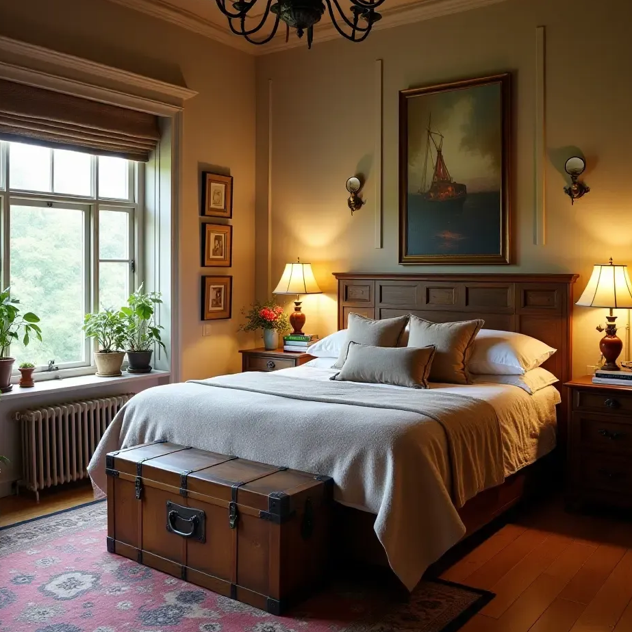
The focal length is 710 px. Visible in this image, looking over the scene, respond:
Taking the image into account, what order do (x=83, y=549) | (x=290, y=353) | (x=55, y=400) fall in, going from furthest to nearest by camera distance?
(x=290, y=353) > (x=55, y=400) > (x=83, y=549)

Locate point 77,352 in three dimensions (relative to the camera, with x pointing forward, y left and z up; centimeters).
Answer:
(496, 168, -26)

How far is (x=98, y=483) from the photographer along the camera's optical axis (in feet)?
12.7

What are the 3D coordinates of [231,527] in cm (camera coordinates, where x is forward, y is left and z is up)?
(299, 36, -89)

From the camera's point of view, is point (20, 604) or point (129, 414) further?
point (129, 414)

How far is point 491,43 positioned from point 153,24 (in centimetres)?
238

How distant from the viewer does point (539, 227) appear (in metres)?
4.68

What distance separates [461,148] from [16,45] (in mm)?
2925

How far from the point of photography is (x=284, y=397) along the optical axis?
12.2ft

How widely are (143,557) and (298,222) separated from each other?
320cm

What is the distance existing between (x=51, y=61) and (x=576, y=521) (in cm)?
415

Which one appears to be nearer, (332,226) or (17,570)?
(17,570)

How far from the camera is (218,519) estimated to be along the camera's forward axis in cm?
305

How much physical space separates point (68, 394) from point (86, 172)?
1560mm

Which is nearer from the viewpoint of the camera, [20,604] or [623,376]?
[20,604]

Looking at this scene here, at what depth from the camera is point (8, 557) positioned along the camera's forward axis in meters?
3.41

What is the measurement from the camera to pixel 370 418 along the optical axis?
3186 mm

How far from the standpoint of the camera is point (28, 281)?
4.64m

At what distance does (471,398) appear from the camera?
368 cm

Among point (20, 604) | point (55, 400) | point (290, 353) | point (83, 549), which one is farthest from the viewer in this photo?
point (290, 353)

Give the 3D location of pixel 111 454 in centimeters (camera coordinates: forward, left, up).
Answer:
(347, 100, -68)

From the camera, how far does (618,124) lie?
14.4 ft

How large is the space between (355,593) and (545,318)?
234cm
